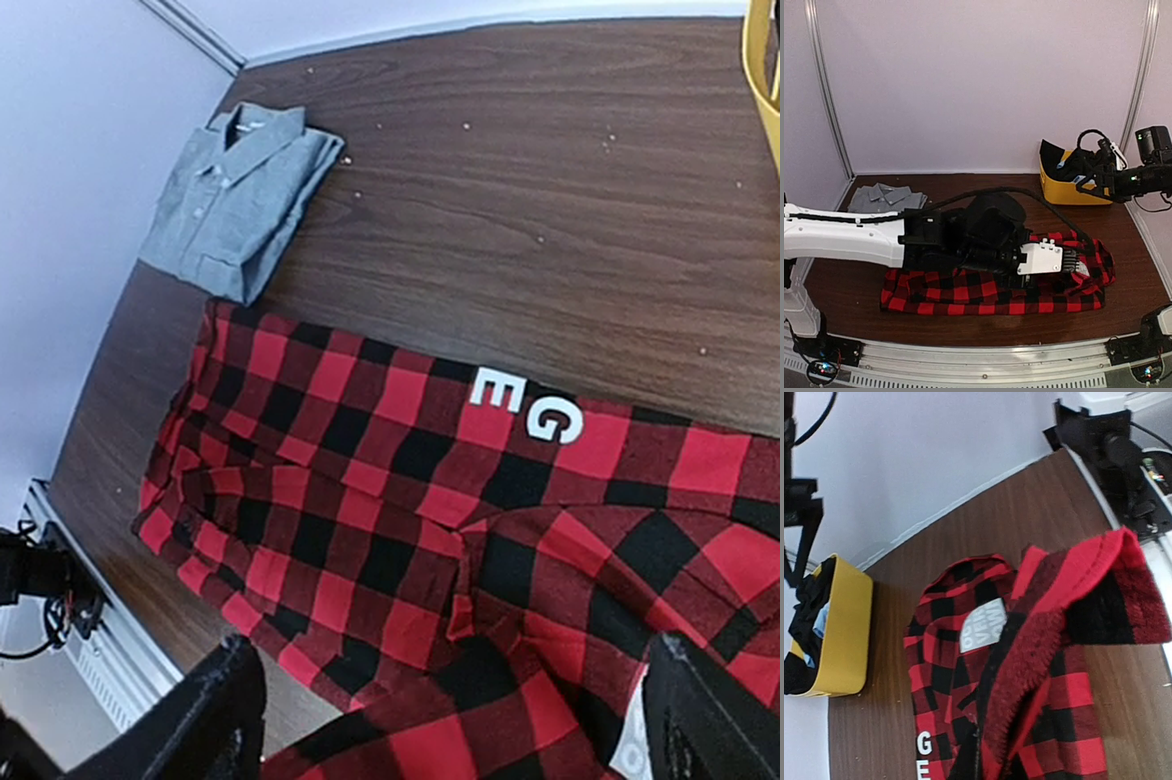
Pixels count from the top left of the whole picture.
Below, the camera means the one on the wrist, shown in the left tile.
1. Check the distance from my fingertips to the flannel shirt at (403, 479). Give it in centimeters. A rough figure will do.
32 centimetres.
